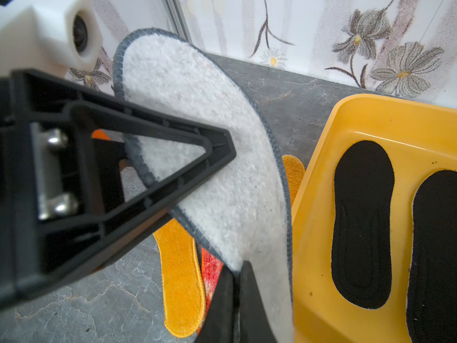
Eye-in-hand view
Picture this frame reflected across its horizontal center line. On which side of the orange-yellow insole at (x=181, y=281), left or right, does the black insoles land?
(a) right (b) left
(a) right
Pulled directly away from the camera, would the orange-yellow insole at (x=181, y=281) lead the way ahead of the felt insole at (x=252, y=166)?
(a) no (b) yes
(b) yes
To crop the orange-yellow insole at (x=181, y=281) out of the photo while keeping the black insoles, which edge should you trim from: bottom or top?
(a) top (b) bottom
(b) bottom
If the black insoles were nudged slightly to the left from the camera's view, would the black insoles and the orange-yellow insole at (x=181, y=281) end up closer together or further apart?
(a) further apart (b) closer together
(b) closer together
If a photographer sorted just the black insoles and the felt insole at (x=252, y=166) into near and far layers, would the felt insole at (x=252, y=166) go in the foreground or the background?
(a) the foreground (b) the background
(a) the foreground
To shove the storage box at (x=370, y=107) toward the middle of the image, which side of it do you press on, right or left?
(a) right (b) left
(a) right
